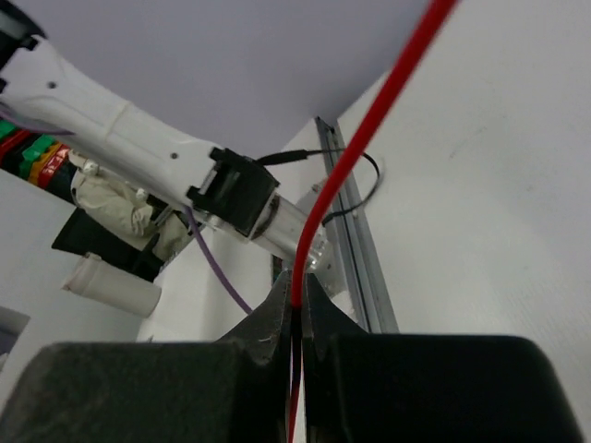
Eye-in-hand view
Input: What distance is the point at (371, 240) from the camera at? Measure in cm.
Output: 39.3
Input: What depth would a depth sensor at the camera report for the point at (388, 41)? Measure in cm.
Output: 57.3
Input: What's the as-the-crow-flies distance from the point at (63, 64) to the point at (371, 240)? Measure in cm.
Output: 34.1
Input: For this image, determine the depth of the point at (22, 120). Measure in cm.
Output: 33.3
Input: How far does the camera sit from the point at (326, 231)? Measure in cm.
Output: 44.4
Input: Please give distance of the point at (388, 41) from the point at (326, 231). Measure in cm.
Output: 34.4
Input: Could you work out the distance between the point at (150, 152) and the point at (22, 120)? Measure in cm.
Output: 11.9
